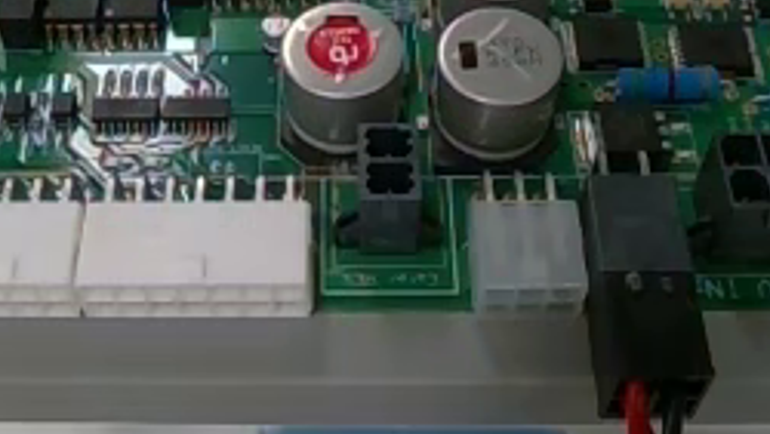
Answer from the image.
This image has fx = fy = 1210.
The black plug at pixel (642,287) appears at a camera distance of 15.0 cm.
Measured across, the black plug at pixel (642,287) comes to 1.3 cm.
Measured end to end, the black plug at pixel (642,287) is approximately 3.0 cm.
